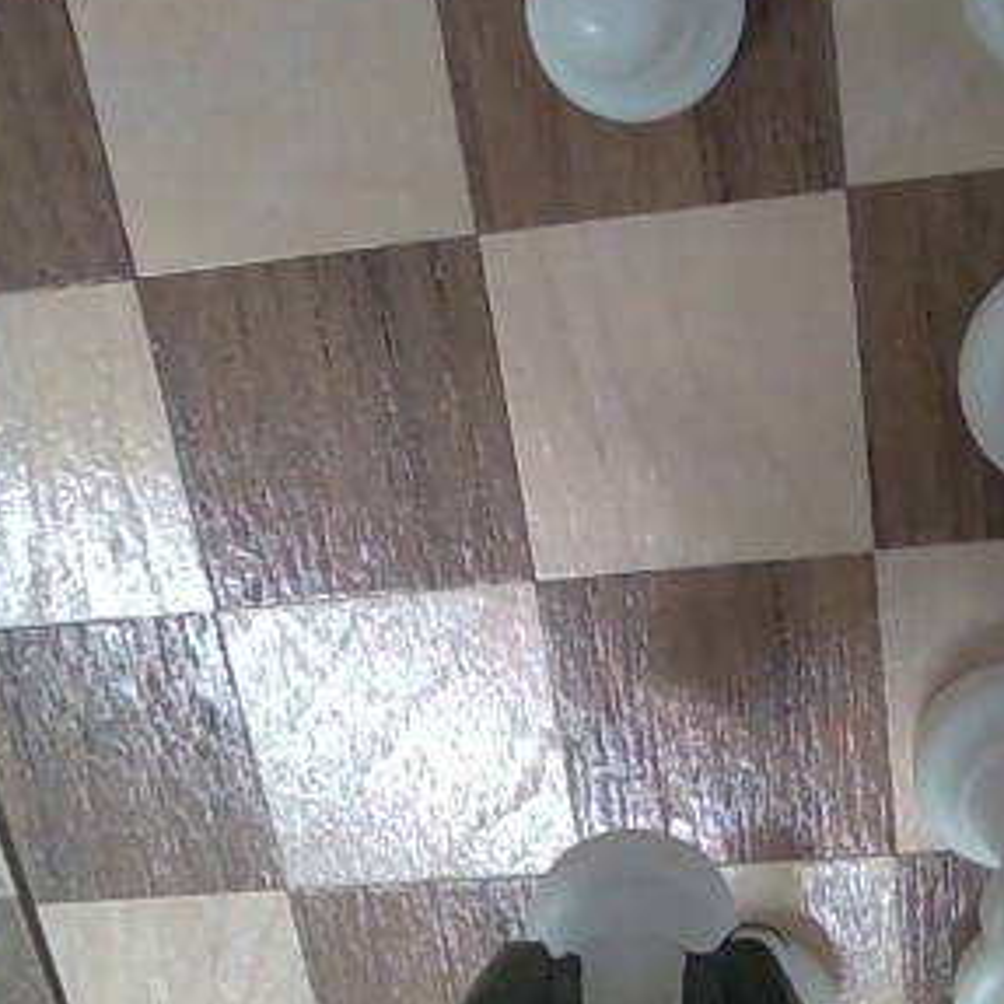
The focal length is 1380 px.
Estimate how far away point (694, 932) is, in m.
0.096
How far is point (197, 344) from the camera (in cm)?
11.7
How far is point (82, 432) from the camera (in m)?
0.120
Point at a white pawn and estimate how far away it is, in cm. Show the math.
Location: (634, 8)
Opposite edges: (526, 6), (743, 6)
Apparent size = 743 − 526 = 217 px
True size ≈ 1.6 cm
Distance = focal length × true size ÷ apparent size = 1380 × 1.6 ÷ 217 = 10.2 cm
